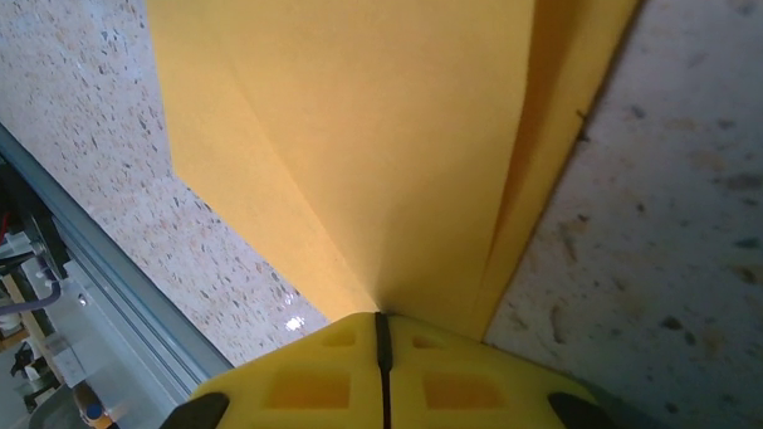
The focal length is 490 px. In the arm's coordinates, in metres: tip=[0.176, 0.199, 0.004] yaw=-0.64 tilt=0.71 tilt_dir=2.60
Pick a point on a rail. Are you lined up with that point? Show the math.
Rail: at (102, 252)
Where the gripper would land if it went straight down: (391, 336)
Error right in the image ≈ -0.219 m
Error up in the image ≈ -0.106 m, after correcting for the viewing angle (in raw pixels, the point is above the landing spot)
Image right, in the arm's axes = (cos(yaw), sin(yaw)) = (cos(-0.64), sin(-0.64)) = (0.802, -0.597)
Image up, in the arm's axes = (-sin(yaw), cos(yaw)) = (0.597, 0.802)
Move = error right × image right + error up × image up = -0.219 × (0.802, -0.597) + (-0.106) × (0.597, 0.802) = (-0.239, 0.046) m
Goal = tip + move = (0.176, 0.199) + (-0.239, 0.046) = (-0.063, 0.245) m
Length of the move = √((-0.239)² + 0.046²) = 0.243 m
Lined up (within 0.02 m)? 0.243 ≥ 0.02, so no
